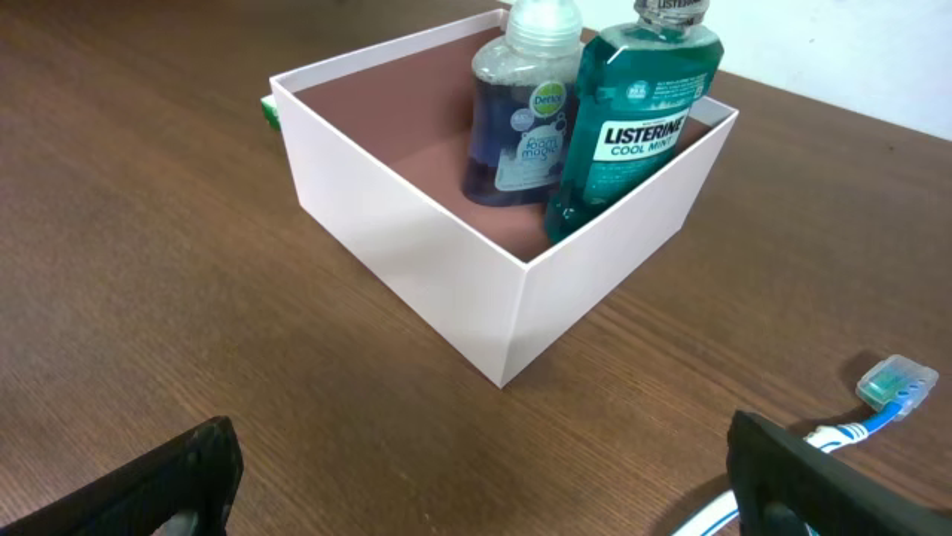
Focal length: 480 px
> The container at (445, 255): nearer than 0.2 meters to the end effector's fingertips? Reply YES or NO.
YES
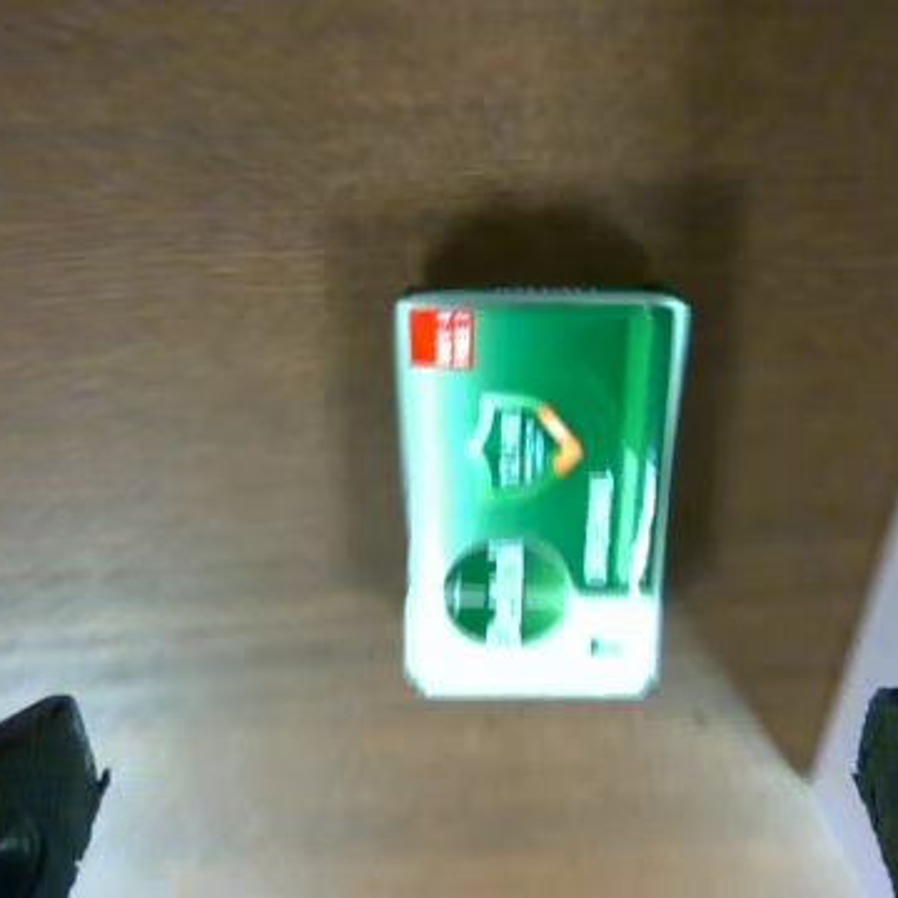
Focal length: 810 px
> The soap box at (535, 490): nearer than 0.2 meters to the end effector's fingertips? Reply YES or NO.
YES
